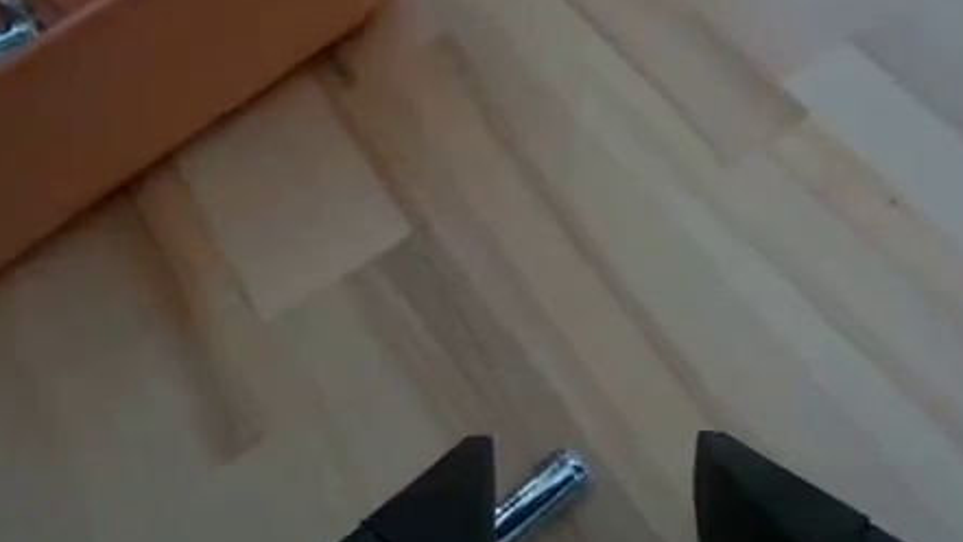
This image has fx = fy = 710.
Check the distance from my fingertips to the silver battery @ x=551, y=490.
[a] 2 cm
[b] 6 cm
[c] 3 cm
[d] 1 cm
Answer: [c] 3 cm
